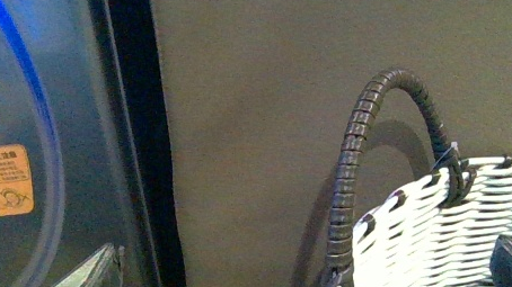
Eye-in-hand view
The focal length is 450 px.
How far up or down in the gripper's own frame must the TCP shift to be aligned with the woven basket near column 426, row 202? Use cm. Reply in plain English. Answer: For the arm to point straight at the woven basket near column 426, row 202, its up/down shift in gripper coordinates is 10.2 cm down.
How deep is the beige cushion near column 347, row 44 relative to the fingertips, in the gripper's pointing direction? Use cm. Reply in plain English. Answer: The fingertips would draw level with the beige cushion near column 347, row 44 after a forward move of 20.7 cm.
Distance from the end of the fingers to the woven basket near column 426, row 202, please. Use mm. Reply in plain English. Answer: The woven basket near column 426, row 202 lies roughly 211 mm from the fingertips.
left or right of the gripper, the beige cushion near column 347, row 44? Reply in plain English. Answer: Relative to the end effector, the beige cushion near column 347, row 44 falls on the right.
